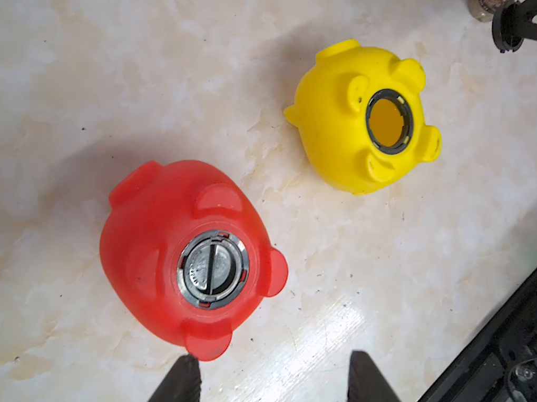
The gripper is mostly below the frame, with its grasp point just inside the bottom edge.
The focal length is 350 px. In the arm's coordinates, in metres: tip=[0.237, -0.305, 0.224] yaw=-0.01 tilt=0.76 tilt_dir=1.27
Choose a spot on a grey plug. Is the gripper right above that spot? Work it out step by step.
Grey plug: at (211, 274)
Spot straight below the gripper: (214, 319)
Offset right in the image: about -0.003 m
Offset up in the image: about 0.024 m
Image right, in the arm's axes = (cos(yaw), sin(yaw)) = (cos(-0.01), sin(-0.01)) = (1.000, -0.010)
Image up, in the arm's axes = (-sin(yaw), cos(yaw)) = (0.010, 1.000)
Move = offset right * image right + offset up * image up = -0.003 * (1.000, -0.010) + 0.024 * (0.010, 1.000) = (-0.003, 0.024) m
New position = tip + move = (0.237, -0.305) + (-0.003, 0.024) = (0.234, -0.281) m
Distance to move = sqrt((-0.003)^2 + 0.024^2) = 0.024 m
Lined up (within 0.02 m)? 0.024 >= 0.02, so no
